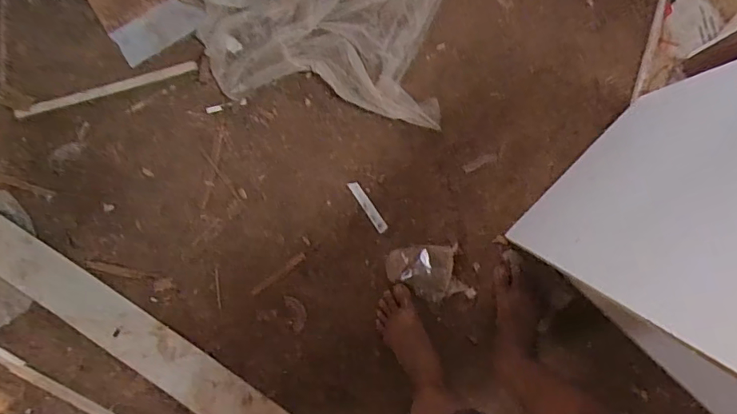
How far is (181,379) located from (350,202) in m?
0.560

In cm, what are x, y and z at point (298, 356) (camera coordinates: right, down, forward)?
(-15.7, 33.5, 113.8)

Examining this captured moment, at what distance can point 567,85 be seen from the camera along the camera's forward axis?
3.565 ft

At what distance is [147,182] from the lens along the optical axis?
1165 millimetres

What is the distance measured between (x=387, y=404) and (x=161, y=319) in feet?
1.769

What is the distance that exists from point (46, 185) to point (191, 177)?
1.117 feet

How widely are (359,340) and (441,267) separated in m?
0.243

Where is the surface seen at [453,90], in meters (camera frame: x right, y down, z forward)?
(0.186, -0.254, 1.106)

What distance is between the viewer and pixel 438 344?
3.549 ft

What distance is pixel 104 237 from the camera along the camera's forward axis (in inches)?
46.20

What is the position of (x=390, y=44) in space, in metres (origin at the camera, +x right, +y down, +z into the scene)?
(0.048, -0.354, 1.101)

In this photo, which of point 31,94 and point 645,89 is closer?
point 645,89

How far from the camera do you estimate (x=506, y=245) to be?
1.078m

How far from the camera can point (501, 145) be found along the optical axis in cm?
110.3

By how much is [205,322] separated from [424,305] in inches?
19.81

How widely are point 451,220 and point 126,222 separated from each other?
2.433 ft

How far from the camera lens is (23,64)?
3.863 feet

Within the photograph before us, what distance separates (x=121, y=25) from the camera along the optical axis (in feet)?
3.664

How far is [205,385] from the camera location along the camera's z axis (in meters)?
1.158

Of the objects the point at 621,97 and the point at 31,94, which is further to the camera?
the point at 31,94
